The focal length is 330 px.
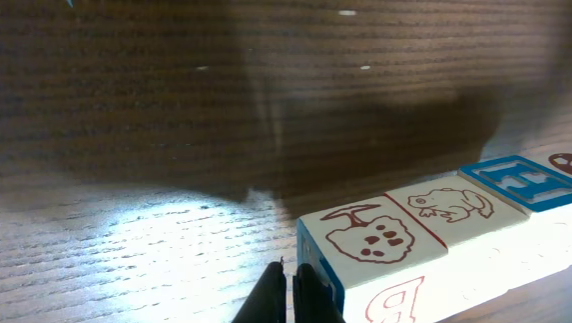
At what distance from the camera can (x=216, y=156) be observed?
0.320 feet

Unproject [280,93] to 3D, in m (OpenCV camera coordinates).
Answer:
(-0.002, -0.020, 0.097)

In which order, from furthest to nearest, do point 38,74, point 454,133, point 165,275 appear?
point 454,133, point 165,275, point 38,74

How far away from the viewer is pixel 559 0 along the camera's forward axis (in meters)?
0.12

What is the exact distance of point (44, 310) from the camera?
0.10 metres

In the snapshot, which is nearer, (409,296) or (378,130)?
(409,296)

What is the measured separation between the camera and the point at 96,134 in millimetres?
83

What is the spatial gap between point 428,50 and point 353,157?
0.145 feet

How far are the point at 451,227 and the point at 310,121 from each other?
2.05 inches

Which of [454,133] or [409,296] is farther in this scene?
[454,133]

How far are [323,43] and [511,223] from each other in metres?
0.07

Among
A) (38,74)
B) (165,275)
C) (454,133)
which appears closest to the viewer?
(38,74)

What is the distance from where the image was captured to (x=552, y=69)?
0.447 feet

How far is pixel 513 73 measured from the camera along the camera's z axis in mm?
129

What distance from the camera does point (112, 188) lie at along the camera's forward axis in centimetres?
9.0

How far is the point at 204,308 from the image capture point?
121mm

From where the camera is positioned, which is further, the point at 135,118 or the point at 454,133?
the point at 454,133

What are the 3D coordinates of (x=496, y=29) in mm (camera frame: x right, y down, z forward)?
(77, -48, 116)

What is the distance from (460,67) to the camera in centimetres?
11.7

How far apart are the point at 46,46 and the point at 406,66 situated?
10.1 centimetres

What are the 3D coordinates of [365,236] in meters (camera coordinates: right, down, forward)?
(0.022, 0.021, 0.090)

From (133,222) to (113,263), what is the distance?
16 millimetres

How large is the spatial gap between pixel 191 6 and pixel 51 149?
50 millimetres
